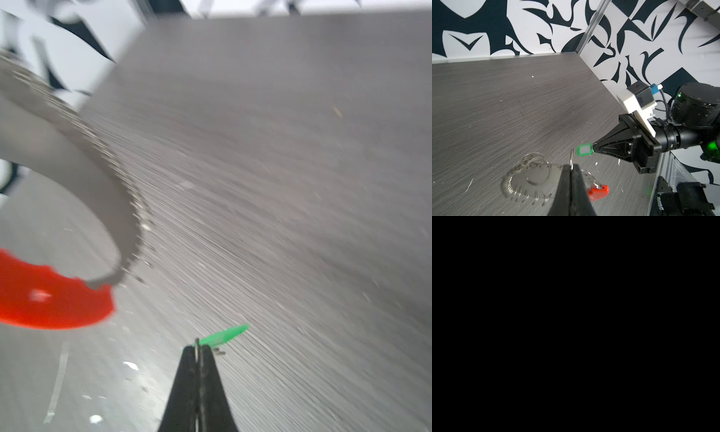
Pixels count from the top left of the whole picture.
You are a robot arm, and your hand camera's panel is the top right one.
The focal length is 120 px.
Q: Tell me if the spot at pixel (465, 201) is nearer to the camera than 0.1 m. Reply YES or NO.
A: NO.
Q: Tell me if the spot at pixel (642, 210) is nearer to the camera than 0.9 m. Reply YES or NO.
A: YES.
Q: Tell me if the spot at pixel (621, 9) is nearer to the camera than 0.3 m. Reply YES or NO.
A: NO.
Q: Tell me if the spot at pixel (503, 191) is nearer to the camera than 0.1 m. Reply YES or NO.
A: NO.
